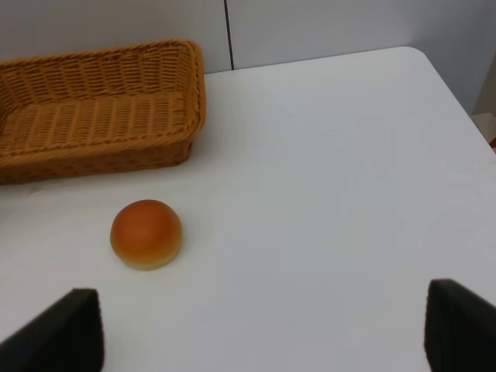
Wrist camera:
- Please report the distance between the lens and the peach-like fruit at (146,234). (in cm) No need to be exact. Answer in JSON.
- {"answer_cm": 42}
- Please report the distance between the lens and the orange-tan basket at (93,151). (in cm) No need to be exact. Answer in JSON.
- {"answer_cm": 48}
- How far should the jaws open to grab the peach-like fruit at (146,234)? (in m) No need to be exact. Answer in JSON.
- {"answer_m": 0.07}
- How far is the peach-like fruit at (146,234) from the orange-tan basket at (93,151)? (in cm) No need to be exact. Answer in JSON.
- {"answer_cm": 12}
